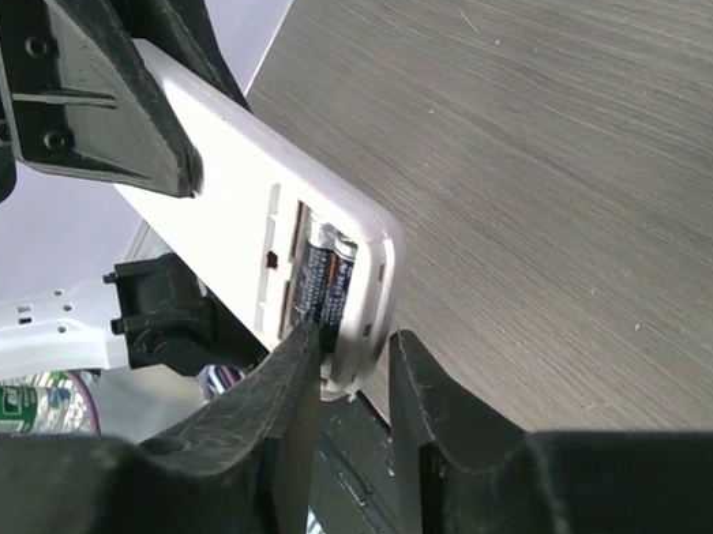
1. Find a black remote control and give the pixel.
This photo doesn't show any black remote control.
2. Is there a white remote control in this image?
Yes
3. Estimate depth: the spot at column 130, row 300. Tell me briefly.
Measured from the camera, the spot at column 130, row 300 is 0.468 metres away.
